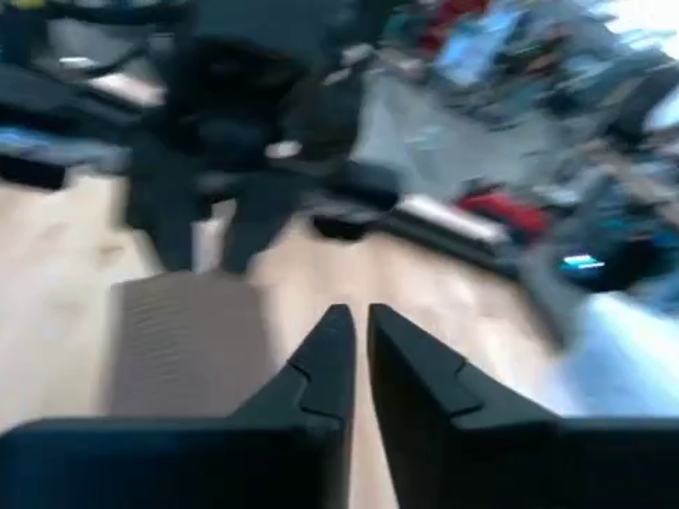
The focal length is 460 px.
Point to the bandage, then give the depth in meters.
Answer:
(188, 347), 0.158 meters

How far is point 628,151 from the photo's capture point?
347.9 cm

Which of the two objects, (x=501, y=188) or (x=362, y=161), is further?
(x=501, y=188)

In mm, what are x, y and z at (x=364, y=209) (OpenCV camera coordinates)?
(12, -23, 238)

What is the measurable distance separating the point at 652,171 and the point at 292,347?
3700mm

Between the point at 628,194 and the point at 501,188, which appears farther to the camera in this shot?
the point at 628,194

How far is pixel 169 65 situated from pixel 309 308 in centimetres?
30.1

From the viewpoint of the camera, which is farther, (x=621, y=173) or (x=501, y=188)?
(x=621, y=173)

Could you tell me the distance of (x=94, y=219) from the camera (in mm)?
403

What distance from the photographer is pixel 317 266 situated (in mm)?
515

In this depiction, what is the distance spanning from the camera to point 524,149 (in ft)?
15.03

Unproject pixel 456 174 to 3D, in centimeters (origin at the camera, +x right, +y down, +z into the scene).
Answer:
(92.9, -64.2, 371.7)

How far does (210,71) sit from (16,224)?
28.2 cm

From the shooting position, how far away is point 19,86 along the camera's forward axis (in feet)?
0.53

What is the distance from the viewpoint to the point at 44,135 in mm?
175

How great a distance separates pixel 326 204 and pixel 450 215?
0.61 metres

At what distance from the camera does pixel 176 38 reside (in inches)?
7.00

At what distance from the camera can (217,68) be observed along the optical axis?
17.8 cm
